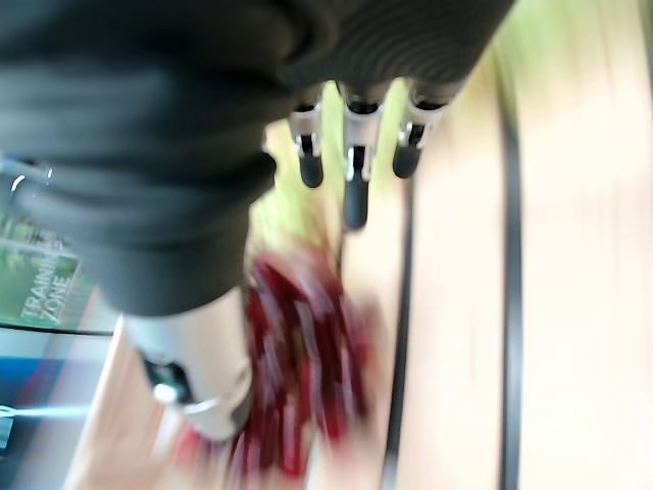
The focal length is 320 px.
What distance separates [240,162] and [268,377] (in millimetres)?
161

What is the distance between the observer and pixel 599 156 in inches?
7.38

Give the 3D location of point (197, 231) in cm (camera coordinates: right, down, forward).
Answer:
(-2.3, -0.6, 6.6)

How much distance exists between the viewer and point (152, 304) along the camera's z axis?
0.273ft

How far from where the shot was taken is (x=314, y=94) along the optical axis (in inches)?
3.49

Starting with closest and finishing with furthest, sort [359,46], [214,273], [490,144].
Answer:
[359,46] < [214,273] < [490,144]

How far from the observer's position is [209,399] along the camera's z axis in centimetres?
12.3

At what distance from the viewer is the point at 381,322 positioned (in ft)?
0.850

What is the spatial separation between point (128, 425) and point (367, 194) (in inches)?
9.20

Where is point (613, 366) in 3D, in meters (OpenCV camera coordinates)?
(0.150, 0.053, 0.159)

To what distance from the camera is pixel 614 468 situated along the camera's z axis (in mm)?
149

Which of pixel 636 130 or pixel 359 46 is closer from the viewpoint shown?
pixel 359 46

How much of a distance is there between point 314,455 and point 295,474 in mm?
57

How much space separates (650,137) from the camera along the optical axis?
0.566ft

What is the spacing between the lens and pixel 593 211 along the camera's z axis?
183mm

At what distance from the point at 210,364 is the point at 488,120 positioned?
0.252 m

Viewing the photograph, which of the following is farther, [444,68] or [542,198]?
[542,198]

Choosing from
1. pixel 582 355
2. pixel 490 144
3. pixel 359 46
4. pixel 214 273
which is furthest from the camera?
pixel 490 144

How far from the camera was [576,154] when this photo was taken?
0.196 m

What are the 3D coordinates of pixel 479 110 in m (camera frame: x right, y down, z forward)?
(0.128, -0.114, 0.247)

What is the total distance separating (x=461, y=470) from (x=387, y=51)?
22.6 centimetres

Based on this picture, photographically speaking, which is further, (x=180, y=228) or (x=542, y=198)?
(x=542, y=198)

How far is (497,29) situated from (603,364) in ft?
0.574
